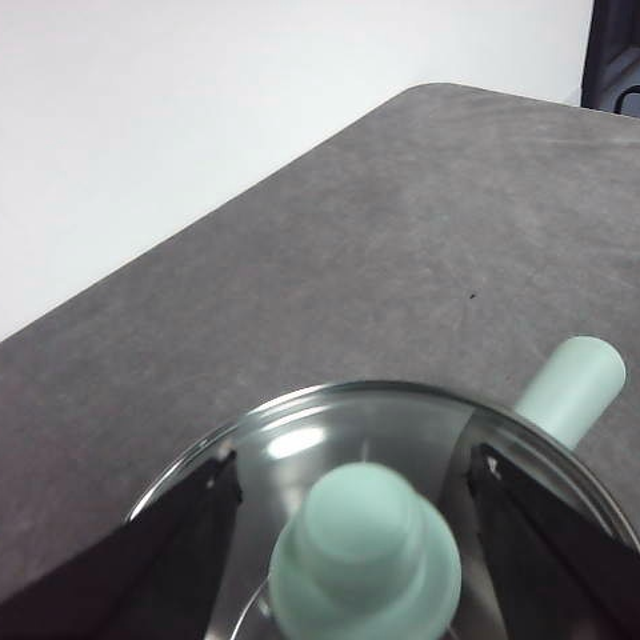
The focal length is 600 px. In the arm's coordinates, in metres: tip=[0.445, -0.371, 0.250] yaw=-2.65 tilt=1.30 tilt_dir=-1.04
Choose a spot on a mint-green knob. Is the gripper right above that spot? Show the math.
Mint-green knob: at (366, 556)
Going straight down, the gripper lands at: (373, 539)
Offset right in the image ~ -0.003 m
Offset up in the image ~ -0.003 m
Image right, in the arm's axes = (cos(yaw), sin(yaw)) = (cos(-2.65), sin(-2.65)) = (-0.882, -0.472)
Image up, in the arm's axes = (-sin(yaw), cos(yaw)) = (0.472, -0.882)
Move = offset right * image right + offset up * image up = -0.003 * (-0.882, -0.472) + (-0.003) * (0.472, -0.882) = (0.001, 0.004) m
Goal = tip + move = (0.445, -0.371) + (0.001, 0.004) = (0.446, -0.367) m
Distance to move = sqrt(0.001**2 + 0.004**2) = 0.004 m
Lined up (within 0.02 m)? 0.004 < 0.02, so yes
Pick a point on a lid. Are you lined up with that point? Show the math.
Lid: at (419, 430)
Going straight down, the gripper lands at: (373, 539)
Offset right in the image ~ 0.013 m
Offset up in the image ~ 0.073 m
Image right, in the arm's axes = (cos(yaw), sin(yaw)) = (cos(-2.65), sin(-2.65)) = (-0.882, -0.472)
Image up, in the arm's axes = (-sin(yaw), cos(yaw)) = (0.472, -0.882)
Move = offset right * image right + offset up * image up = 0.013 * (-0.882, -0.472) + 0.073 * (0.472, -0.882) = (0.023, -0.071) m
Goal = tip + move = (0.445, -0.371) + (0.023, -0.071) = (0.468, -0.442) m
Distance to move = sqrt(0.023**2 + (-0.071)**2) = 0.075 m
Lined up (within 0.02 m)? 0.075 >= 0.02, so no
